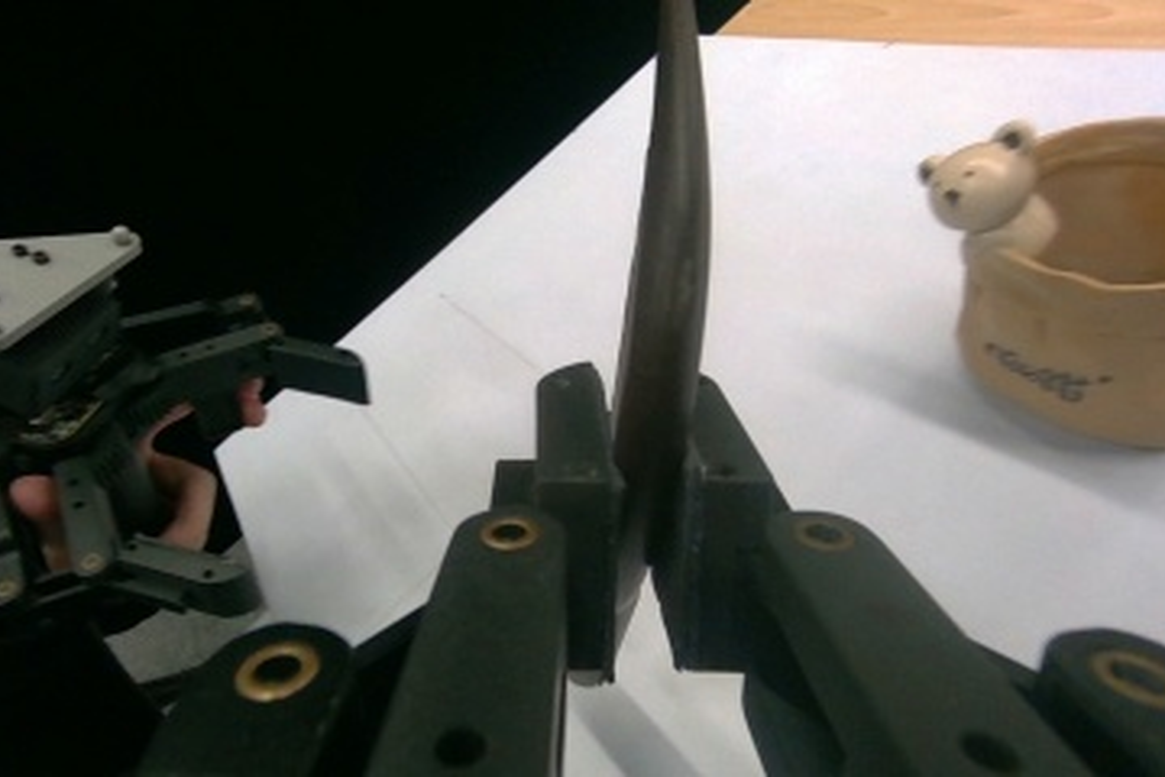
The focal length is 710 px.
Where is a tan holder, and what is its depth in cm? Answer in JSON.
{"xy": [1101, 322], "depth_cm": 19.2}
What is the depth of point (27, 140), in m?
0.819
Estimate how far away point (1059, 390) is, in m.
0.221
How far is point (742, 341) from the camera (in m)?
0.340
